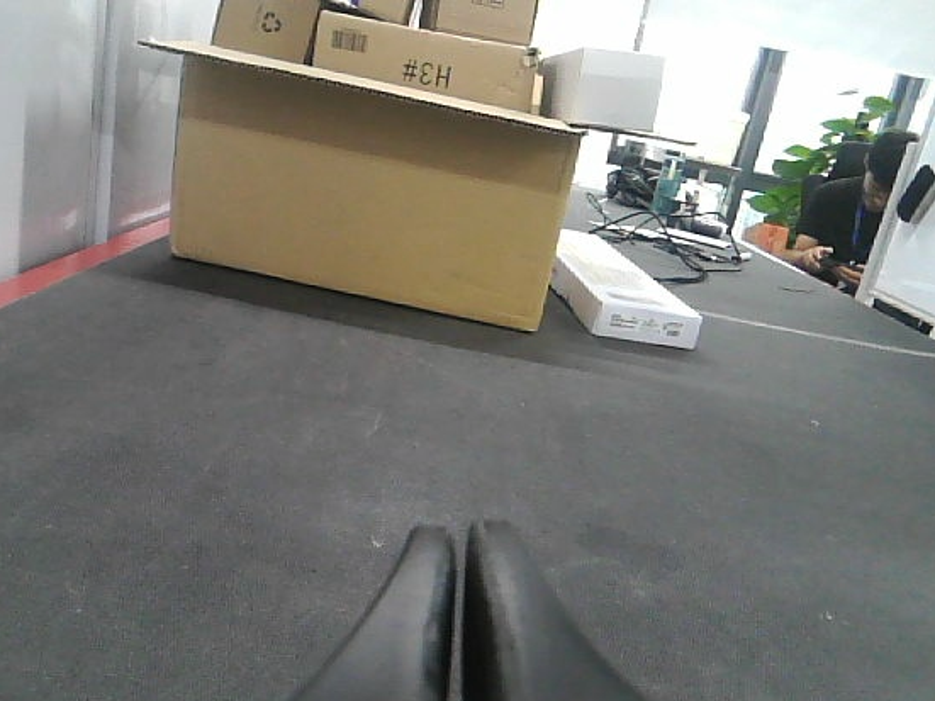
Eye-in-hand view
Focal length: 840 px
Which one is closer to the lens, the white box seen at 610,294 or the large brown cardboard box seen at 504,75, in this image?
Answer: large brown cardboard box
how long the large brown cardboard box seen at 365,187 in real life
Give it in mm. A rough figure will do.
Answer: 444
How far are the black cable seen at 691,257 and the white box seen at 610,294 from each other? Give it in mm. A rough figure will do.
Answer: 905
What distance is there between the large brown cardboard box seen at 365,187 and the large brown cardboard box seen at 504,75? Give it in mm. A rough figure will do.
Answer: 200
